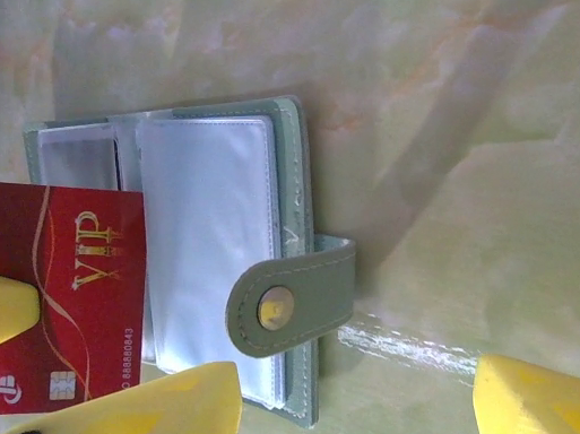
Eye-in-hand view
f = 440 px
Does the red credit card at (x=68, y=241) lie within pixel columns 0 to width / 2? yes
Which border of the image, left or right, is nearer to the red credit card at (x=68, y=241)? left
